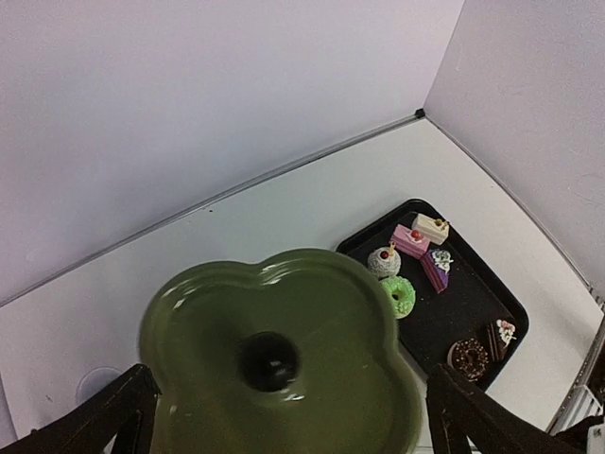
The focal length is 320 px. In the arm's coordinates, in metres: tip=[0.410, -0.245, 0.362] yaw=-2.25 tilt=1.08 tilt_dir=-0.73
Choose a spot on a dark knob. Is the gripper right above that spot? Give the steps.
Dark knob: pixel (269, 371)
Where the gripper would land: (265, 416)
Gap right in the image ≈ -0.003 m
Gap up in the image ≈ 0.023 m
Image right, in the arm's axes = (cos(yaw), sin(yaw)) = (cos(-2.25), sin(-2.25)) = (-0.628, -0.778)
Image up, in the arm's axes = (-sin(yaw), cos(yaw)) = (0.778, -0.628)
Move = gap right × image right + gap up × image up = -0.003 × (-0.628, -0.778) + 0.023 × (0.778, -0.628) = (0.020, -0.012) m
Goal = tip + move = (0.410, -0.245) + (0.020, -0.012) = (0.430, -0.257) m
Length of the move = √(0.020² + (-0.012)²) = 0.023 m
Lined up (within 0.02 m)? 0.023 ≥ 0.02, so no
